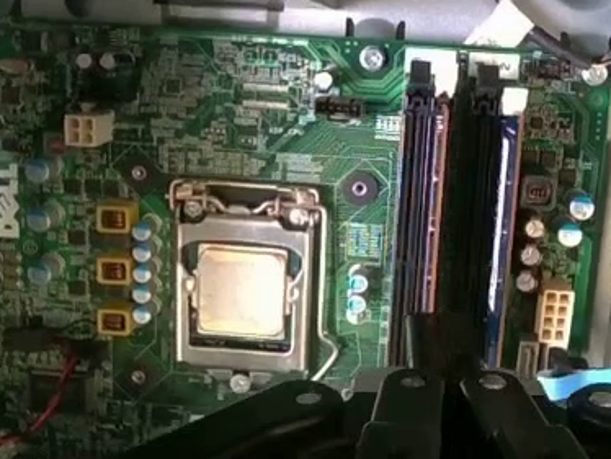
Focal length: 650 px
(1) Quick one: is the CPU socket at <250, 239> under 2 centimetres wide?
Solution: No.
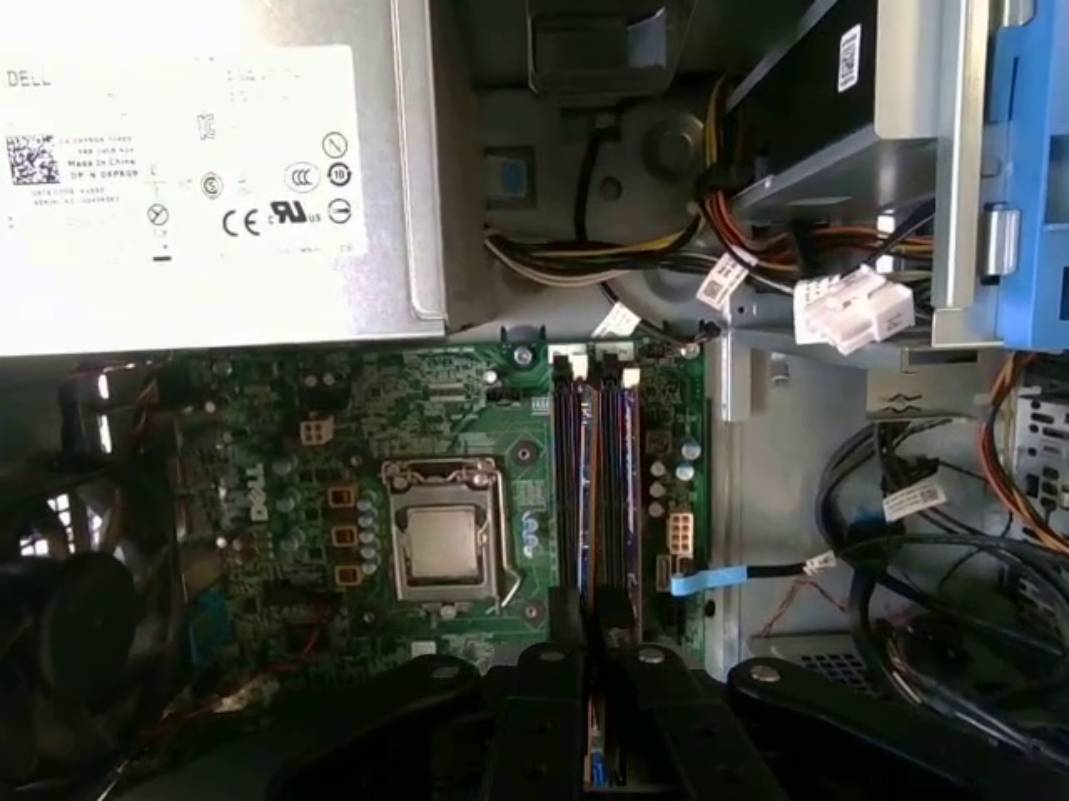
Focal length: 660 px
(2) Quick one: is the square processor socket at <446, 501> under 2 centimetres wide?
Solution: No.
